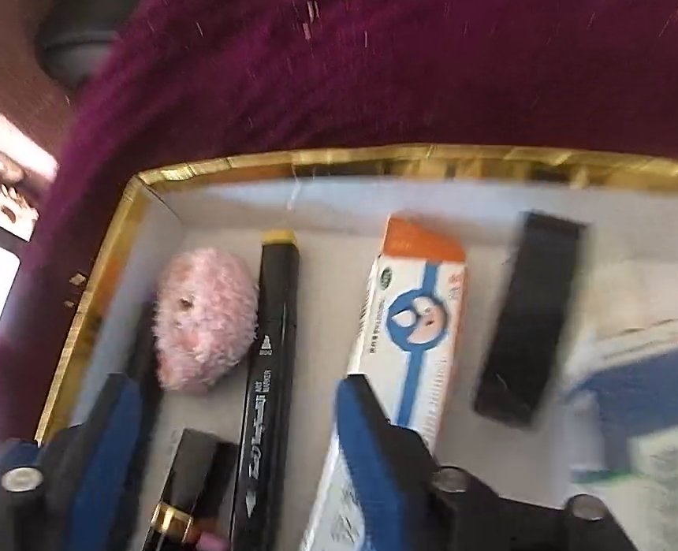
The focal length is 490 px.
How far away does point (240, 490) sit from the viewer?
0.15 metres

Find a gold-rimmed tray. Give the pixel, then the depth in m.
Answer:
[416,159], 0.149 m

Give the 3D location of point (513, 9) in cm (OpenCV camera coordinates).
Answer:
(9.4, -12.9, 20.6)

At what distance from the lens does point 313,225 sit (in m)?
0.19

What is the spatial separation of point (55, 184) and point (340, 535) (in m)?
0.26

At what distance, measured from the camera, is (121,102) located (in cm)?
27.0

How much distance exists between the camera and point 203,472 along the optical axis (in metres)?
0.15

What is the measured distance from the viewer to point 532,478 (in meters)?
0.14

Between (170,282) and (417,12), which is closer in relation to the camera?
(170,282)

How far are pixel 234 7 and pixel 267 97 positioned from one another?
0.09 m

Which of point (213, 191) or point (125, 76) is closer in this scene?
point (213, 191)

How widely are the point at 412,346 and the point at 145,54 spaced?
0.857 ft

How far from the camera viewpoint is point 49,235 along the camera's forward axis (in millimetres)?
243

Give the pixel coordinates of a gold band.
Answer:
(184,520)

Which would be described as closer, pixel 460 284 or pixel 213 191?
pixel 460 284

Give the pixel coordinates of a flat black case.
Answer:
(527, 327)

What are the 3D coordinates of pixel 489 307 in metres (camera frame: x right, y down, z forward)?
(0.051, 0.011, 0.160)

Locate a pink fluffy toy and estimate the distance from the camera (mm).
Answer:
[207, 327], 167 mm

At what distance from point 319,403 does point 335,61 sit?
16.6 centimetres

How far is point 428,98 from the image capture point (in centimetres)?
20.5

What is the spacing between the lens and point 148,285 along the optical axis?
19.6cm
